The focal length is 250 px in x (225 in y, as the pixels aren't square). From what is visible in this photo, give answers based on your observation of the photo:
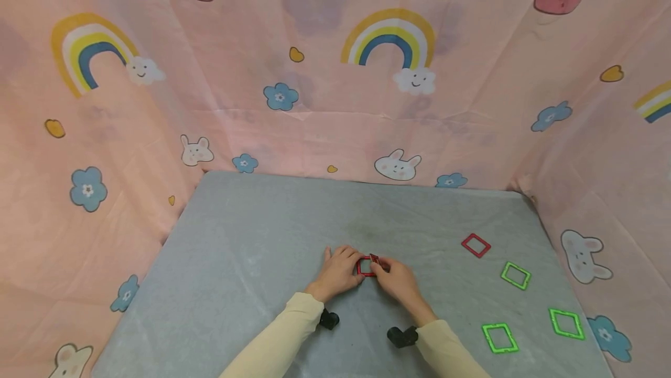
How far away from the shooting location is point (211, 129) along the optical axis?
2.379 ft

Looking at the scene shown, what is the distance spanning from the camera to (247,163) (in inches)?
31.43

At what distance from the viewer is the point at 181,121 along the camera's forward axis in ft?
2.30

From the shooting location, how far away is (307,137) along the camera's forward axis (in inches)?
27.81

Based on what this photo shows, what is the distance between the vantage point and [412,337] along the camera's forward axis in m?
0.43

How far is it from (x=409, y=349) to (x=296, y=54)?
71.4 centimetres

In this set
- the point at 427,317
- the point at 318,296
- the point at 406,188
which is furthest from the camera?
the point at 406,188

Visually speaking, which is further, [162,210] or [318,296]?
[162,210]

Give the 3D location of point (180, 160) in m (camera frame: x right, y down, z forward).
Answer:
(-0.412, -0.089, 0.714)

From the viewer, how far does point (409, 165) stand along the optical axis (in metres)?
0.72

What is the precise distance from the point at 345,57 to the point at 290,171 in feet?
1.28

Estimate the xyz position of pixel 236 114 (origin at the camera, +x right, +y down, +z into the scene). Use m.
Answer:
(-0.240, -0.220, 0.681)

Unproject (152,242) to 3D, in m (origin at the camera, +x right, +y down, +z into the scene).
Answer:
(-0.428, 0.145, 0.623)

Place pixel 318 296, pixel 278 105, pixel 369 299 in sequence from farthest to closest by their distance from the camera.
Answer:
pixel 278 105, pixel 369 299, pixel 318 296

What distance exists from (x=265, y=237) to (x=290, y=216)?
92 millimetres

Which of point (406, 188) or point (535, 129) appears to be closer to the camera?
point (535, 129)

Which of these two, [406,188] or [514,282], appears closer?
[514,282]

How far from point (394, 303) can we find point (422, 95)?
1.697 feet

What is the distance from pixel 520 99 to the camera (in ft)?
1.79

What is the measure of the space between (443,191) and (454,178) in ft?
0.17

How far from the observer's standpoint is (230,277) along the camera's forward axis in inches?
24.06

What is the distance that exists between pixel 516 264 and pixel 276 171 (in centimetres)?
70.7

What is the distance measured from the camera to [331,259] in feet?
1.89
